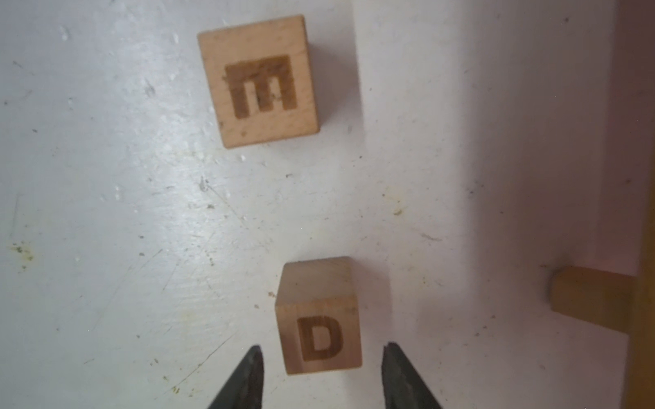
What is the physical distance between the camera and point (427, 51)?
0.342ft

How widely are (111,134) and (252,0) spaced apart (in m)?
0.07

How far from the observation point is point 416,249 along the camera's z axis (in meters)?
0.13

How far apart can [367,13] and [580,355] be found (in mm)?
187

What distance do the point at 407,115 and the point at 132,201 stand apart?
0.393 ft

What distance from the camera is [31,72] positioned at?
10.4cm

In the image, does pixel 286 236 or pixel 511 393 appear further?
pixel 511 393

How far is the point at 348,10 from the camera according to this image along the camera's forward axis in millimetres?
100

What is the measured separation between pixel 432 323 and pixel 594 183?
0.09 metres

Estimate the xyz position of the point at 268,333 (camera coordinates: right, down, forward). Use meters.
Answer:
(-0.029, 0.060, 0.136)

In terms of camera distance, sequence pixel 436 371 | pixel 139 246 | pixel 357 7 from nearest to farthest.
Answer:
pixel 357 7, pixel 139 246, pixel 436 371

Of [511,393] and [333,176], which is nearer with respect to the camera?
[333,176]

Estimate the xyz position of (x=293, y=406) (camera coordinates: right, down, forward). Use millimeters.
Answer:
(-18, 102, 149)

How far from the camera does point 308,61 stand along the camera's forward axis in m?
0.08

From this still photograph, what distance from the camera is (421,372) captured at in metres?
0.14

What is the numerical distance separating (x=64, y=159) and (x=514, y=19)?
18.3cm

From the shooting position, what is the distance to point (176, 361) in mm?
140

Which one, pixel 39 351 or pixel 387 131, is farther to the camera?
pixel 39 351

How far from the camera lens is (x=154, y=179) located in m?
0.12

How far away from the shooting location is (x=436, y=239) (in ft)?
0.41

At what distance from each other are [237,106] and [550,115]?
12.1 cm

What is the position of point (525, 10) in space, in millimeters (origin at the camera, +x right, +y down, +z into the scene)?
(74, -67, 101)

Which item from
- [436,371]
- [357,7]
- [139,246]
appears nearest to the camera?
[357,7]
